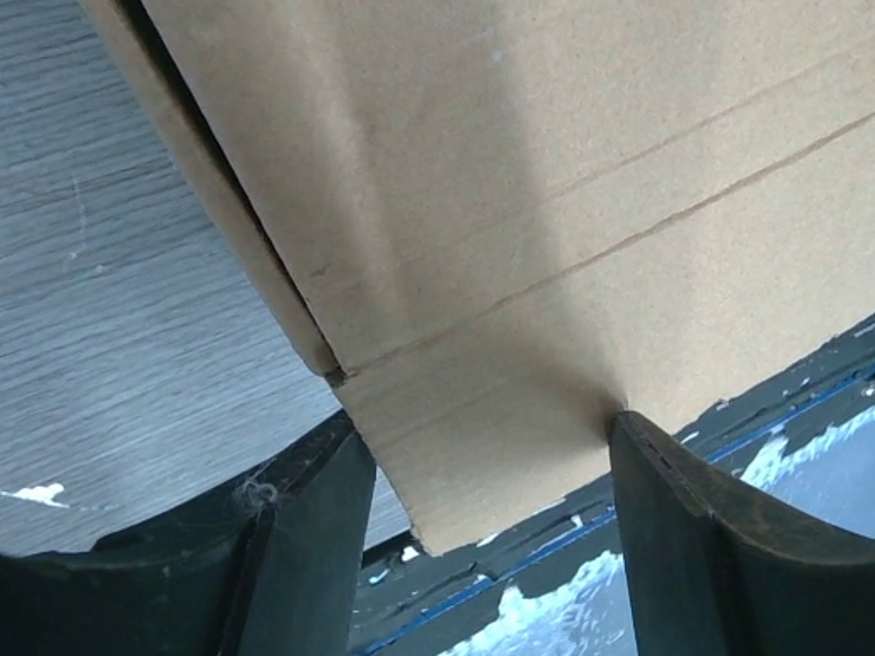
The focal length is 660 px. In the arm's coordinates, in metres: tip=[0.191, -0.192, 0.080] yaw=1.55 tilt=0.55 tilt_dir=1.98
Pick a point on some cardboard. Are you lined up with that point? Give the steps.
Cardboard: at (561, 178)
Spot straight below the gripper: (488, 408)
Error right in the picture ≈ 0.011 m
Error up in the picture ≈ 0.056 m
Picture right, in the arm's axes = (cos(yaw), sin(yaw)) = (cos(1.55), sin(1.55)) = (0.021, 1.000)
Picture up, in the arm's axes = (-sin(yaw), cos(yaw)) = (-1.000, 0.021)
Move = error right × picture right + error up × picture up = 0.011 × (0.021, 1.000) + 0.056 × (-1.000, 0.021) = (-0.056, 0.012) m
New position = tip + move = (0.191, -0.192) + (-0.056, 0.012) = (0.135, -0.180) m
Distance to move = √((-0.056)² + 0.012²) = 0.057 m
Lined up (within 0.02 m)? 0.057 ≥ 0.02, so no
